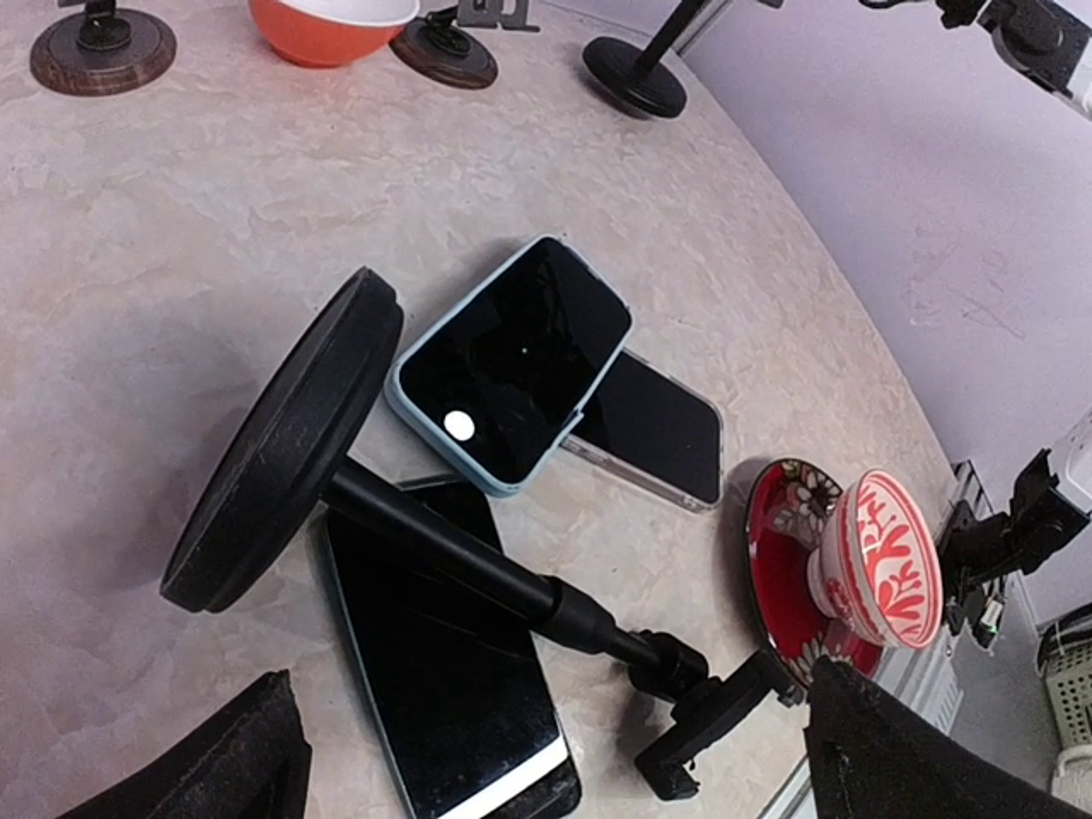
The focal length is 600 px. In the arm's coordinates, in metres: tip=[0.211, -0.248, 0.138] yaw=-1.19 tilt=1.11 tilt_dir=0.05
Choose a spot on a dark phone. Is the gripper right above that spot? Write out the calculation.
Dark phone: at (514, 362)
Where the gripper would land: (357, 722)
Gap right in the image ≈ 0.049 m
Gap up in the image ≈ 0.156 m
Image right, in the arm's axes = (cos(yaw), sin(yaw)) = (cos(-1.19), sin(-1.19)) = (0.372, -0.928)
Image up, in the arm's axes = (-sin(yaw), cos(yaw)) = (0.928, 0.372)
Move = gap right × image right + gap up × image up = 0.049 × (0.372, -0.928) + 0.156 × (0.928, 0.372) = (0.163, 0.013) m
Goal = tip + move = (0.211, -0.248) + (0.163, 0.013) = (0.374, -0.235) m
Distance to move = √(0.163² + 0.013²) = 0.164 m
Lined up (within 0.02 m)? 0.164 ≥ 0.02, so no
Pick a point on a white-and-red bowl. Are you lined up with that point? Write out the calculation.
White-and-red bowl: at (896, 579)
Where the gripper would land: (357, 722)
Gap right in the image ≈ 0.334 m
Gap up in the image ≈ 0.078 m
Image right, in the arm's axes = (cos(yaw), sin(yaw)) = (cos(-1.19), sin(-1.19)) = (0.372, -0.928)
Image up, in the arm's axes = (-sin(yaw), cos(yaw)) = (0.928, 0.372)
Move = gap right × image right + gap up × image up = 0.334 × (0.372, -0.928) + 0.078 × (0.928, 0.372) = (0.197, -0.281) m
Goal = tip + move = (0.211, -0.248) + (0.197, -0.281) = (0.408, -0.529) m
Distance to move = √(0.197² + (-0.281)²) = 0.343 m
Lined up (within 0.02 m)? 0.343 ≥ 0.02, so no
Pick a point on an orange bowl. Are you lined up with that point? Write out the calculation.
Orange bowl: at (313, 33)
Where the gripper would land: (357, 722)
Gap right in the image ≈ -0.101 m
Gap up in the image ≈ 0.329 m
Image right, in the arm's axes = (cos(yaw), sin(yaw)) = (cos(-1.19), sin(-1.19)) = (0.372, -0.928)
Image up, in the arm's axes = (-sin(yaw), cos(yaw)) = (0.928, 0.372)
Move = gap right × image right + gap up × image up = -0.101 × (0.372, -0.928) + 0.329 × (0.928, 0.372) = (0.268, 0.216) m
Goal = tip + move = (0.211, -0.248) + (0.268, 0.216) = (0.479, -0.032) m
Distance to move = √(0.268² + 0.216²) = 0.344 m
Lined up (within 0.02 m)? 0.344 ≥ 0.02, so no
